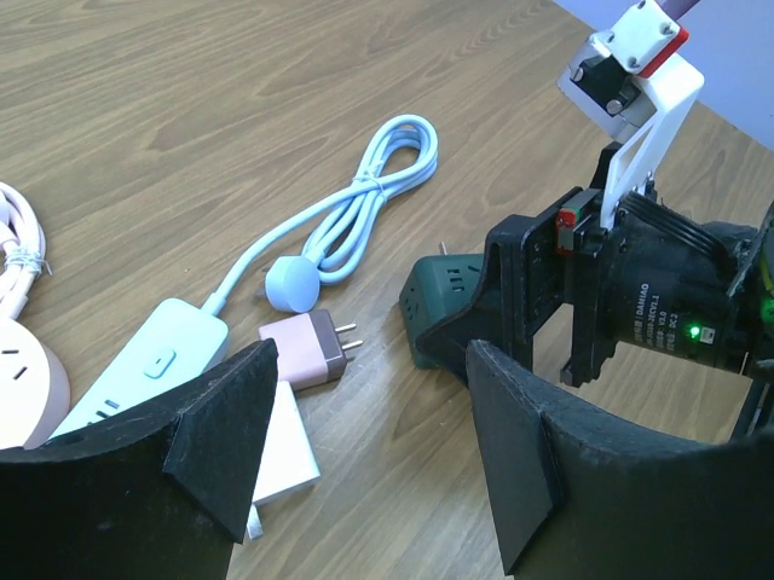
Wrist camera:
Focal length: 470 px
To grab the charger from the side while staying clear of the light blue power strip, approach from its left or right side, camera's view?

Right.

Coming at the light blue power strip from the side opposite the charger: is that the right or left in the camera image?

Left.

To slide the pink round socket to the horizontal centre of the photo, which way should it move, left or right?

Right.

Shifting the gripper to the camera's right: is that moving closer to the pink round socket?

No.

